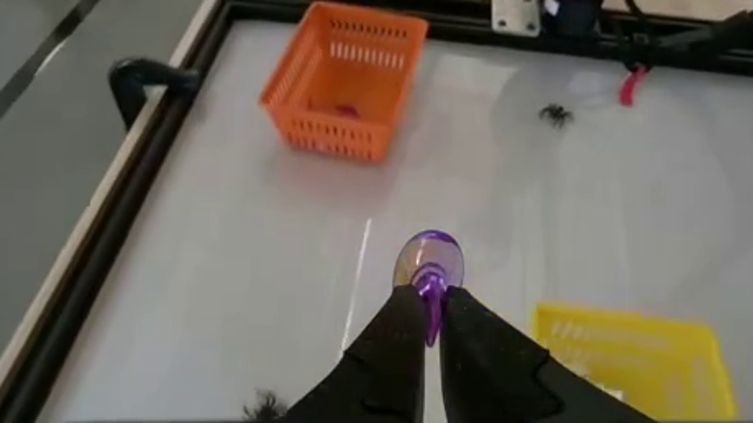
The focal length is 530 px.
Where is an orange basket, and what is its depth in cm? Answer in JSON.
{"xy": [333, 97], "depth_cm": 50.3}
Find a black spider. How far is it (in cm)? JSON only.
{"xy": [555, 113], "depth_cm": 50.4}
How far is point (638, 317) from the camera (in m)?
0.322
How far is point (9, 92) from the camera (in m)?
1.698
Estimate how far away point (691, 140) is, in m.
0.494
